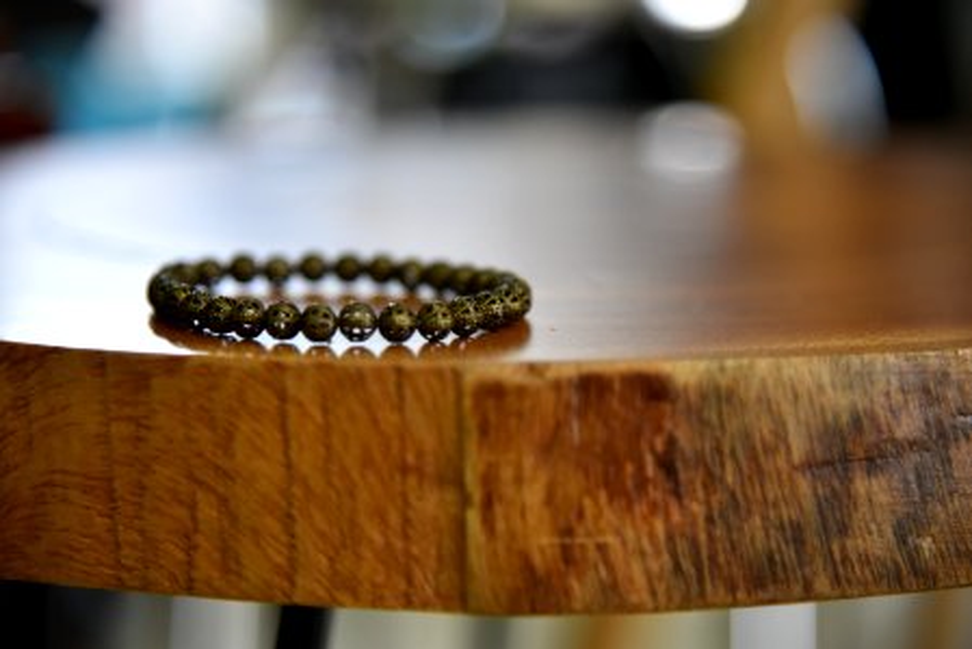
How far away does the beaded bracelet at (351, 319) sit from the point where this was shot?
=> roughly 15.2in
